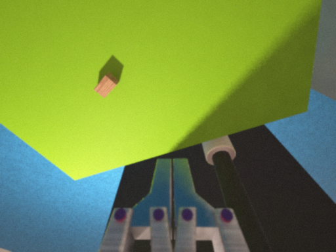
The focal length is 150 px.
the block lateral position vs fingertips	Left by 14 centimeters.
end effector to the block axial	26 centimeters.
